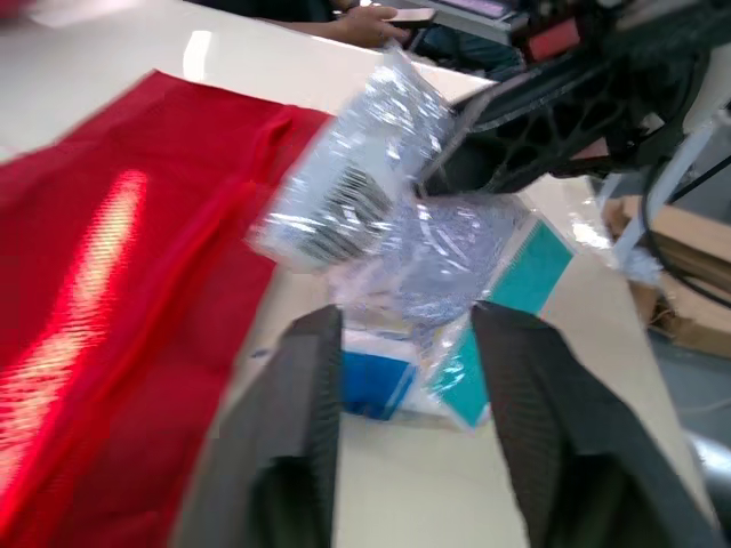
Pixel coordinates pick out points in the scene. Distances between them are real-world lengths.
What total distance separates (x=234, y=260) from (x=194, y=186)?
2.59 inches

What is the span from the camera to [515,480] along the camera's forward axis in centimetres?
7.7

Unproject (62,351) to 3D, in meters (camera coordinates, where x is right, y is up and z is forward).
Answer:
(-0.115, -0.029, 0.166)

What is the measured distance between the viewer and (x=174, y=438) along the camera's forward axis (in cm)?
15.5

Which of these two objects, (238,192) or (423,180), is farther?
(238,192)

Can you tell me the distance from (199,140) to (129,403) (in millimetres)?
197

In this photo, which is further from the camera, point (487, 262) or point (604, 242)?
point (604, 242)

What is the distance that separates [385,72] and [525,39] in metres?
0.06

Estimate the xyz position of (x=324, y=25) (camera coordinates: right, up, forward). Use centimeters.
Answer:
(-8.1, 47.5, 84.8)

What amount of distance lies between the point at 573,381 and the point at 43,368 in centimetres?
17.6

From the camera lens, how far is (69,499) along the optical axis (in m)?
0.13

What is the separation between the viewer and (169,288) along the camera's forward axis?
0.20 m

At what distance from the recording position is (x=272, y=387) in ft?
0.22

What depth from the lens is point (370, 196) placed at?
0.12 metres

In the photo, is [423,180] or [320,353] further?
[423,180]

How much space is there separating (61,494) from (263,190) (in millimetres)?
186

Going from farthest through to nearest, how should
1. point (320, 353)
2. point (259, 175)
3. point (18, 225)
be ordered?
1. point (259, 175)
2. point (18, 225)
3. point (320, 353)

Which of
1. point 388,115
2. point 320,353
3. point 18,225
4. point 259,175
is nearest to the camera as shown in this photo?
point 320,353

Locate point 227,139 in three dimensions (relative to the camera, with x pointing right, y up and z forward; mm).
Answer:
(-96, 93, 308)

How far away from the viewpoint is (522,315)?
87 mm

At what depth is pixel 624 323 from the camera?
0.852 ft

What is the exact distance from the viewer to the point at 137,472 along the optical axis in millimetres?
145

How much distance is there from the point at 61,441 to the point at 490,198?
157mm
